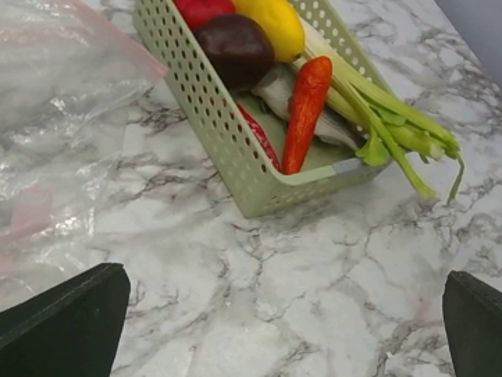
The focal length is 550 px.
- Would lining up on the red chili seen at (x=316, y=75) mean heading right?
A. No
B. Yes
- B
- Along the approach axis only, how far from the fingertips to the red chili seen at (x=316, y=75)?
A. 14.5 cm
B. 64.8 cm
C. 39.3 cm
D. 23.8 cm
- C
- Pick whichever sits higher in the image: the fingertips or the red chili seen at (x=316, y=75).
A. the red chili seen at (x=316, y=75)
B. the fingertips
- A
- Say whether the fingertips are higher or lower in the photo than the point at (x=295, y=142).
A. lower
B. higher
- A
